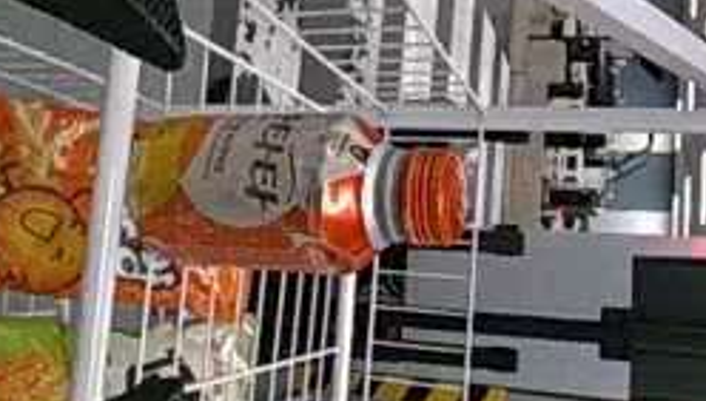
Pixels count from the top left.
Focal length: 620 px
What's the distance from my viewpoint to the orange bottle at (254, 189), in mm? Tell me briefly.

The orange bottle at (254, 189) sits about 235 mm away.

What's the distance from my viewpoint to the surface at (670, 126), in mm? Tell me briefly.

The surface at (670, 126) sits about 408 mm away.

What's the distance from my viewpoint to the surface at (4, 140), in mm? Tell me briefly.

The surface at (4, 140) sits about 473 mm away.

